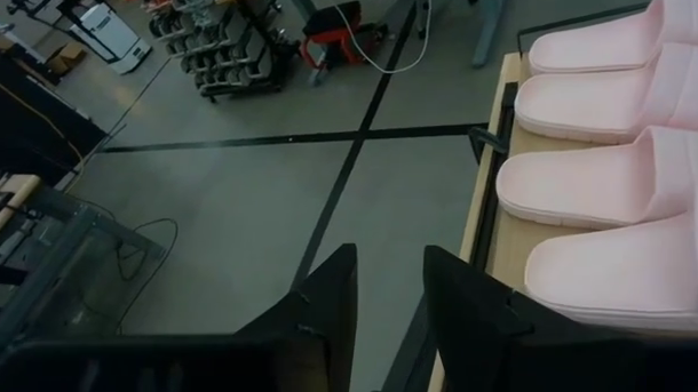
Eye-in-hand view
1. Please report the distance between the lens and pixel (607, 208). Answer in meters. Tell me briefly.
Estimated at 0.33 meters.
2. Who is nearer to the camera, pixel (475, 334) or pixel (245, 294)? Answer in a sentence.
Pixel (475, 334) is in front.
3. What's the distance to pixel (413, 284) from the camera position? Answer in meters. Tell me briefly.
Somewhere near 1.45 meters.
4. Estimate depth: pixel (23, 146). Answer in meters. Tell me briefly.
Depth: 3.22 meters.
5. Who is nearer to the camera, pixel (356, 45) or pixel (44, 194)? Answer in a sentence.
The nearer one is pixel (44, 194).
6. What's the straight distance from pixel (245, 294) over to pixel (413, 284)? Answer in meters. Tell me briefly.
Roughly 0.87 meters in a straight line.
